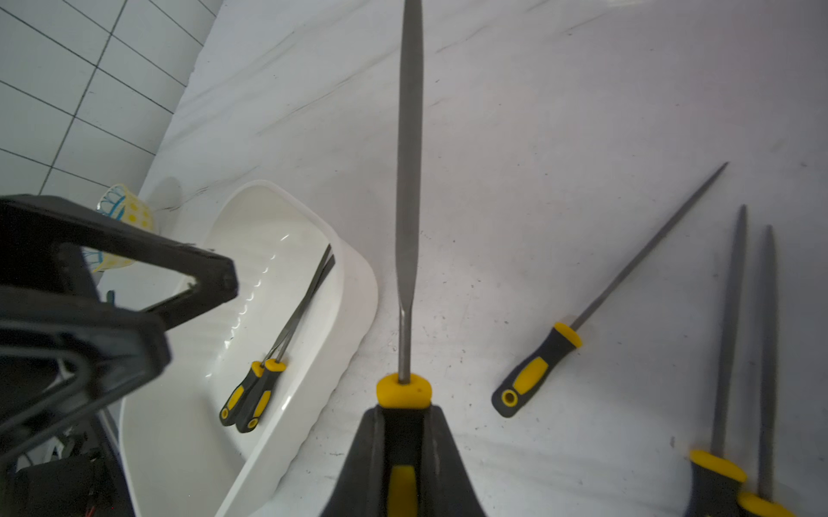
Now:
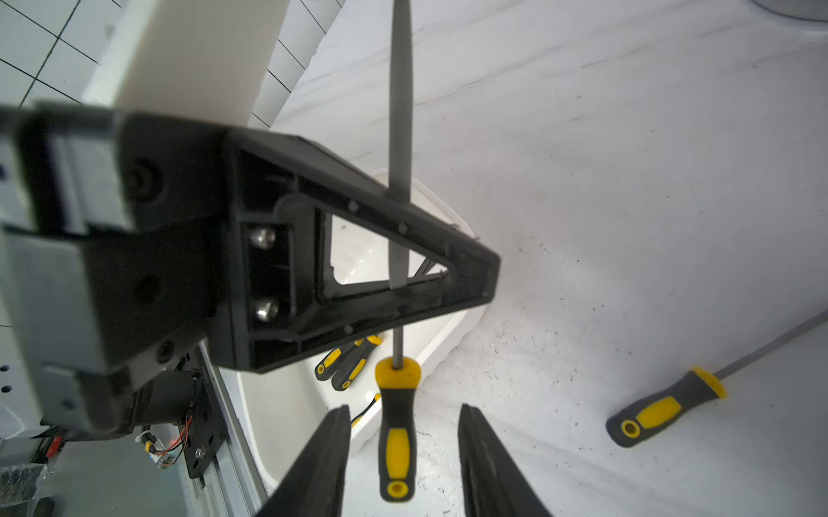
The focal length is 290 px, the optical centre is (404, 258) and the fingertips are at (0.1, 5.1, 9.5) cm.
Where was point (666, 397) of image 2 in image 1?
[535, 359]
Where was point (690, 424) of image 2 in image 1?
[559, 379]
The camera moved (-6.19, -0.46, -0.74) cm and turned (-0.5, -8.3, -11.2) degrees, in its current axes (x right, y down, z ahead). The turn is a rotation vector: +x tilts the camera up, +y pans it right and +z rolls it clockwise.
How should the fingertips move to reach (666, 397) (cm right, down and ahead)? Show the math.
Match in image 1: (535, 359)
Lens distortion: small
Corrected for the turn = (535, 359) rotated by (0.5, 8.3, 11.2) degrees = (564, 393)
Parallax in x = 564 - 666 = -102 px
Pixels from centre = 564 - 404 = 160 px
Depth = (focal length * move right - pixels from centre * move ahead) / parallax = (290 * (-6.19) - 160 * (-0.74)) / (-102) = (-1795.1 - (-118.4)) / (-102) = -1676.7 / (-102) = 16.4 cm
Right of the camera ≈ 14.9 cm
Down from the camera ≈ 7.4 cm
Offset = (right, down, depth) - fingertips = (14.9, 7.4, 16.4) - (0.1, 5.1, 9.5) = (14.8, 2.3, 6.9) cm
Between the fingers? no
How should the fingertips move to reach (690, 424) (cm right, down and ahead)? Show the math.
Match in image 1: (559, 379)
Lens distortion: small
Corrected for the turn = (559, 379) rotated by (0.5, 8.3, 11.2) degrees = (587, 421)
Parallax in x = 587 - 690 = -103 px
Pixels from centre = 587 - 404 = 183 px
Depth = (focal length * move right - pixels from centre * move ahead) / parallax = (290 * (-6.19) - 183 * (-0.74)) / (-103) = (-1795.1 - (-135.42)) / (-103) = -1659.68 / (-103) = 16.1 cm
Right of the camera ≈ 15.9 cm
Down from the camera ≈ 8.6 cm
Offset = (right, down, depth) - fingertips = (15.9, 8.6, 16.1) - (0.1, 5.1, 9.5) = (15.8, 3.5, 6.6) cm
Between the fingers? no
